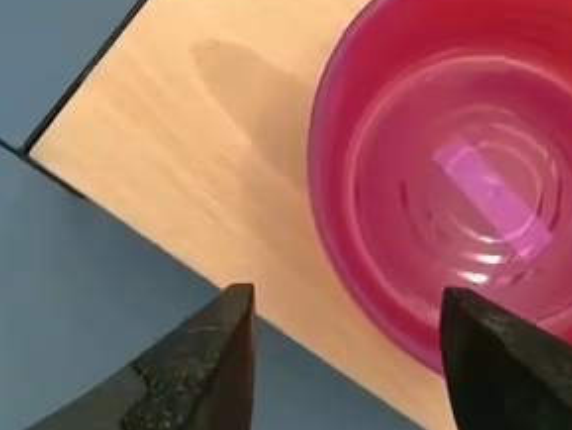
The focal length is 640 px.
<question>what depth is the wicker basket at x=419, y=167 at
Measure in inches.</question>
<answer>wicker basket not visible</answer>
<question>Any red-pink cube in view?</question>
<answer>no</answer>
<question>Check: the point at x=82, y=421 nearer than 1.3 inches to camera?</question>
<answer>no</answer>
